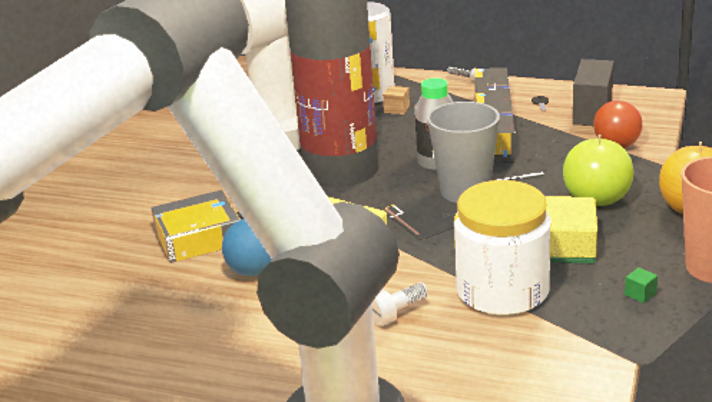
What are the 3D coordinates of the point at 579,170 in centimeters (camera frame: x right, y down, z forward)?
(23.1, -3.1, 106.6)

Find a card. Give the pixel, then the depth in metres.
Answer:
(419,215), 1.107 metres

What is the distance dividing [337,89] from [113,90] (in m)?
0.475

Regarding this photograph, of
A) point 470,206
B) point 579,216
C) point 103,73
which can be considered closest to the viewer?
point 103,73

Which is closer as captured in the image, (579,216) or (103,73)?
(103,73)

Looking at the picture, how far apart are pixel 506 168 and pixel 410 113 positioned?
193 millimetres

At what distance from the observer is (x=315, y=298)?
704 mm

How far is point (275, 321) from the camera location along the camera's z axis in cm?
73.1

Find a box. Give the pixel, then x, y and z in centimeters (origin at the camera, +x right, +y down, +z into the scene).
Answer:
[497,97], at (17.3, -12.6, 125.9)

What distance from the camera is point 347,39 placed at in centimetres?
109.2

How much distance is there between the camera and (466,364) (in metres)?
0.890

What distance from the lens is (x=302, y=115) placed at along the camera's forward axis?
1.149 m

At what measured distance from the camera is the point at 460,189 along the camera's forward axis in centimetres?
111.3

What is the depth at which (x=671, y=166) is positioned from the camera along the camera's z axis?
1.043 meters

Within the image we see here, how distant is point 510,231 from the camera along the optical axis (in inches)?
35.31

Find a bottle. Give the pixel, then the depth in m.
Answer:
[330, 53], 1.095 m

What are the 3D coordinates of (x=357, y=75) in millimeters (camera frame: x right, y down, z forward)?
(1, -136, 1118)

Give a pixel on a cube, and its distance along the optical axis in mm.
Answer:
[396,100], 1323 mm

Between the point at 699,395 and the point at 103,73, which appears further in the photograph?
the point at 699,395

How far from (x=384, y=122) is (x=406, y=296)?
412 millimetres

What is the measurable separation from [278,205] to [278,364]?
0.823 feet
